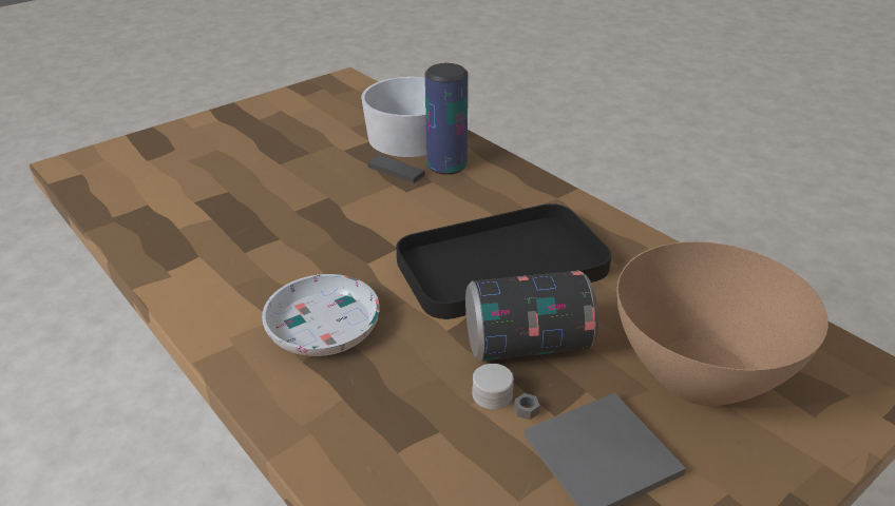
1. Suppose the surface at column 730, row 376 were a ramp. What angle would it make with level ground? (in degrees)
79 deg
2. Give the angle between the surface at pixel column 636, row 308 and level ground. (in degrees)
61 deg
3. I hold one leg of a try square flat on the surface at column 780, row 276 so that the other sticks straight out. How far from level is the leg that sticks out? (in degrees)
11 deg
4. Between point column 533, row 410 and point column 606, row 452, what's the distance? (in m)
0.071 m
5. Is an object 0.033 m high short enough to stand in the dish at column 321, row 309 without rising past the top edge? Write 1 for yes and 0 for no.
0
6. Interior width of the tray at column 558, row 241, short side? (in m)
0.125 m
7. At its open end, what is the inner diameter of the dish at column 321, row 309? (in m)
0.107 m
